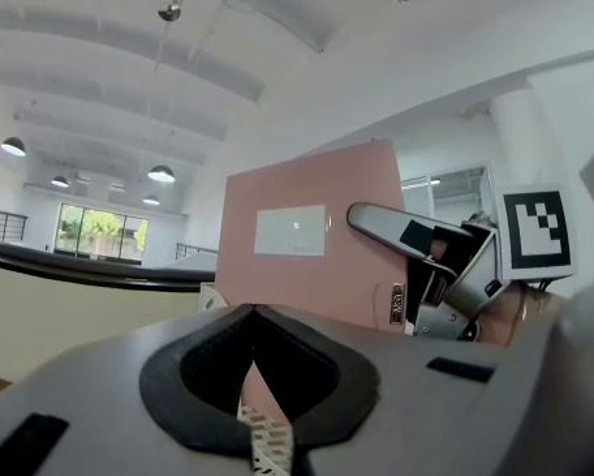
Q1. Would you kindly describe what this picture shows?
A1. A wide-angle view from a gripper shows another gripper with a black-and-white square marker beside a flat pink item, inside a bright white room with hanging lamps and a window.

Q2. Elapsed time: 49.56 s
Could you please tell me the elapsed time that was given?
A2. The elapsed time given is 49.56 s.

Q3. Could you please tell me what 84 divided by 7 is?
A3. 12

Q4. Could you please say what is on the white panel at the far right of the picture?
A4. It is a black-and-white square marker with a blocky pattern.

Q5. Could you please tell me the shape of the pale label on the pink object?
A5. Rectangular

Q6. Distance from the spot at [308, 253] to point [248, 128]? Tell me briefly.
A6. roughly 11.7 feet

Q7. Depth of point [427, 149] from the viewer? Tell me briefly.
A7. Maybe 9.0 feet.

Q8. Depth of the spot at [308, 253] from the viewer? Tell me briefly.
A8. Roughly 0.7 feet.

